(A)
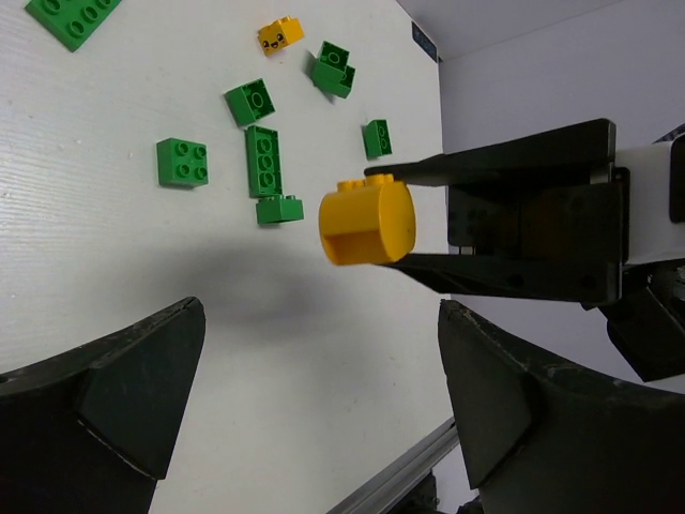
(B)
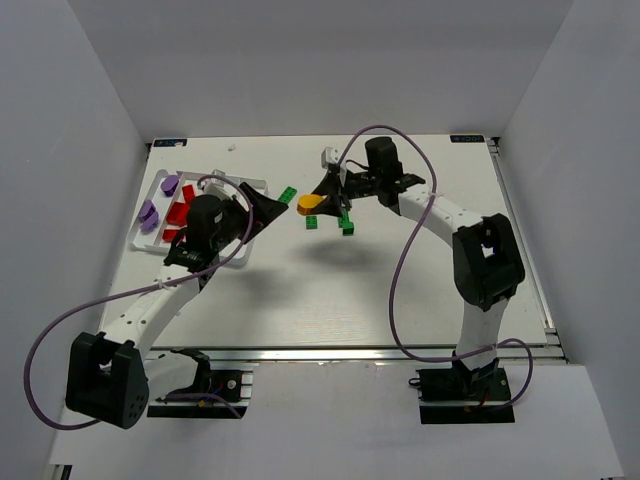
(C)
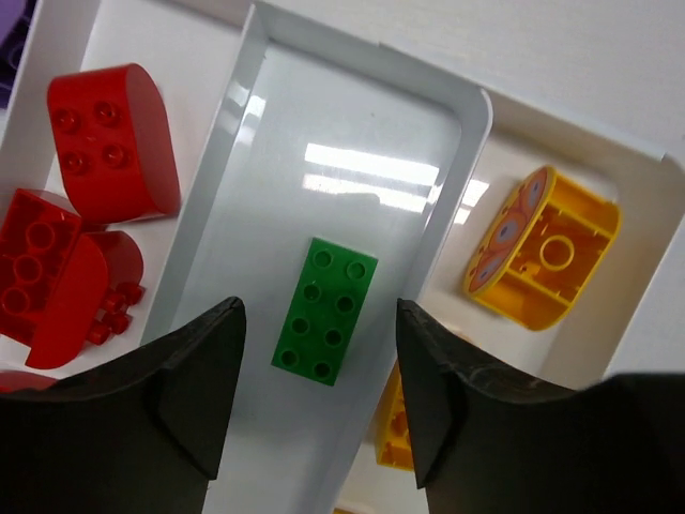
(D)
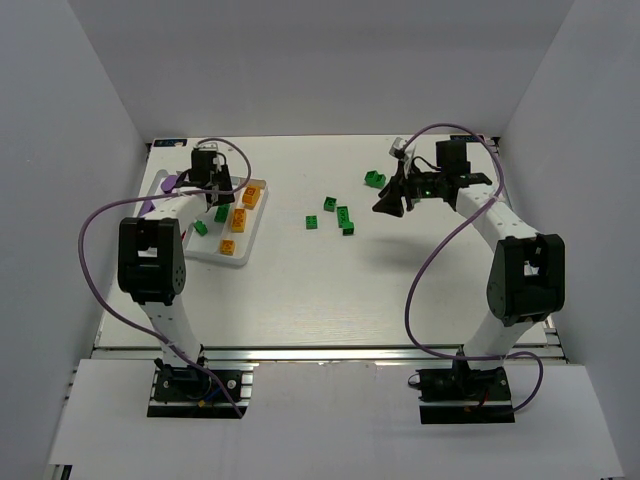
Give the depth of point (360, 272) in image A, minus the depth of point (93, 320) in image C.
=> 14.2 inches
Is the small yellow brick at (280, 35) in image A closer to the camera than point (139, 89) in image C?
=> no
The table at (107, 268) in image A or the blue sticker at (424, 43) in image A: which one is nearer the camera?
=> the table
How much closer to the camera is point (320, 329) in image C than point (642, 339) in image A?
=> 3.2 inches
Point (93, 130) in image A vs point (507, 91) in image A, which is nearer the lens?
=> point (93, 130) in image A
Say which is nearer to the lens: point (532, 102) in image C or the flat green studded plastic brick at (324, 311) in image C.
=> point (532, 102) in image C
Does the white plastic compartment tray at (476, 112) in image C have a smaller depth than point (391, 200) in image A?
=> yes
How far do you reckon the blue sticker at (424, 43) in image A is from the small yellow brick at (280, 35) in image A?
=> 17.5 inches
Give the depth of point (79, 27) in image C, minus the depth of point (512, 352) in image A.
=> 3.6 inches
